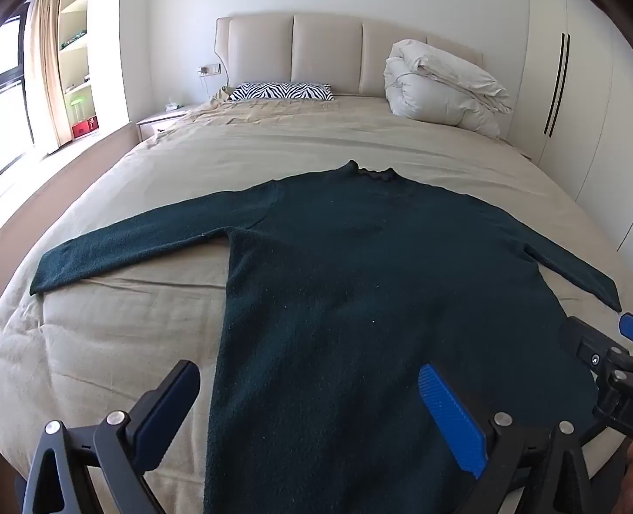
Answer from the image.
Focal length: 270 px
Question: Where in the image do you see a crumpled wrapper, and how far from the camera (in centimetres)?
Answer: This image doesn't seem to have a crumpled wrapper in it.

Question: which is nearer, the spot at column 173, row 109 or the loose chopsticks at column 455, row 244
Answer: I can't tell, because I don't see any loose chopsticks.

Question: What's the depth of the dark green long-sleeved sweater at column 351, row 265 in this frame?
Answer: 32.2 centimetres

Question: Where in the image do you see a zebra-print pillow, and how far from the camera (in centimetres)?
Answer: column 282, row 91, 141.3 centimetres

Question: Is there a beige bed in view?
Answer: yes

Question: Estimate the distance that separates the spot at column 159, row 108 and the spot at column 144, row 118.
Answer: 22.2 centimetres

Question: Quick one: the spot at column 385, row 95 or the rolled white duvet, which is farther out from the camera?
Answer: the spot at column 385, row 95

